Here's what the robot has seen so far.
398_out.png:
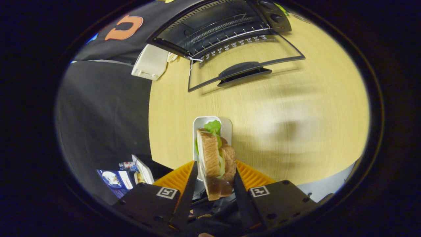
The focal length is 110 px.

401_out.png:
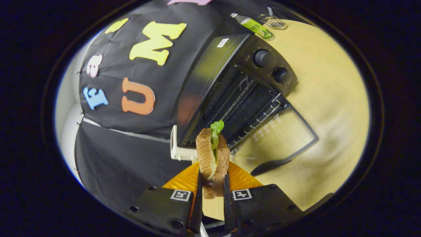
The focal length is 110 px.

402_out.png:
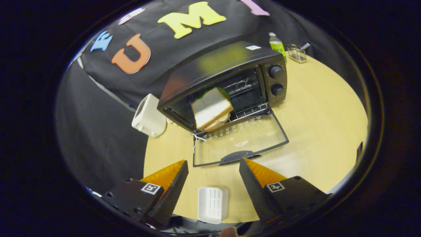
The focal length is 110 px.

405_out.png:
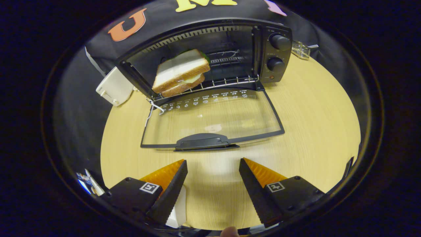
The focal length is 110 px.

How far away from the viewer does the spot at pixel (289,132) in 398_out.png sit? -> roughly 14.9 centimetres
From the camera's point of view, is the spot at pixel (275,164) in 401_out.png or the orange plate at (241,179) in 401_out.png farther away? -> the spot at pixel (275,164) in 401_out.png
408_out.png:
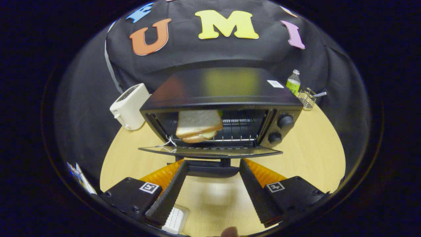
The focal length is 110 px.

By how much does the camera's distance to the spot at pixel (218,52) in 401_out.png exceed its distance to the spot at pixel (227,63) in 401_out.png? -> roughly 3.2 centimetres
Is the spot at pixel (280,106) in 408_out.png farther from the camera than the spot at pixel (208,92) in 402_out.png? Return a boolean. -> false
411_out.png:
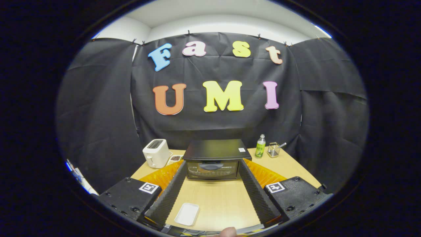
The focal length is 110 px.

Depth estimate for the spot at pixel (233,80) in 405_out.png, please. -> roughly 20.7 centimetres
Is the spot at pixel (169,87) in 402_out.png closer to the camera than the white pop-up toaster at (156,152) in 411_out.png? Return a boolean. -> true
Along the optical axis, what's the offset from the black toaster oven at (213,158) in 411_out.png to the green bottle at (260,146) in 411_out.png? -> roughly 19.3 centimetres
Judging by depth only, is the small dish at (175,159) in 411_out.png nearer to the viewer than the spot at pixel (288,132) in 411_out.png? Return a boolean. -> true
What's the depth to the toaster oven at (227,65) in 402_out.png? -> roughly 18.8 centimetres
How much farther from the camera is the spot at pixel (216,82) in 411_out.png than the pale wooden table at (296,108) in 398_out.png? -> 73.3 centimetres
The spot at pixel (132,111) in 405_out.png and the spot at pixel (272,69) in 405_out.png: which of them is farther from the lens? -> the spot at pixel (132,111) in 405_out.png
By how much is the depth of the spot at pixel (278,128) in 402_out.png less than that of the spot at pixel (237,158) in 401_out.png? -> 7.8 centimetres
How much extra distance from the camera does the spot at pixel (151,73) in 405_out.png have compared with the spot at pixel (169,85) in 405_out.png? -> roughly 3.2 centimetres
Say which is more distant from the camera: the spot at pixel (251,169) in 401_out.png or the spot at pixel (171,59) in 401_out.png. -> the spot at pixel (171,59) in 401_out.png
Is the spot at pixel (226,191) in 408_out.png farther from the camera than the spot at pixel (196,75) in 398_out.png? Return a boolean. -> false
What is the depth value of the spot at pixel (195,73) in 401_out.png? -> roughly 29.0 centimetres
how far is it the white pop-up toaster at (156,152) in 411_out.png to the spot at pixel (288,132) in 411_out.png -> roughly 119.5 centimetres
